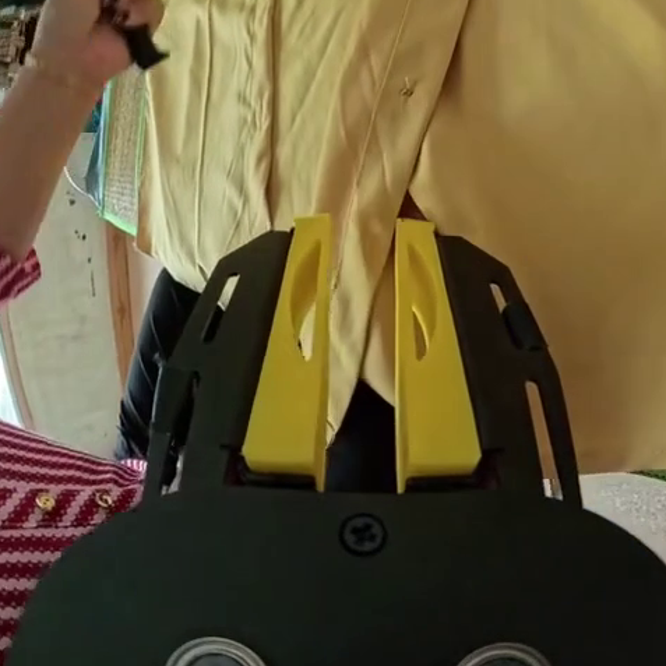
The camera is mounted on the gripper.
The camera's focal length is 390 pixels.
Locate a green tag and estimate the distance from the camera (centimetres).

Can't see any green tag

Give a pixel on any shirt, and its distance along the optical axis in centimetres.

[598, 111], 10.7cm

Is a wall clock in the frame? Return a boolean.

False

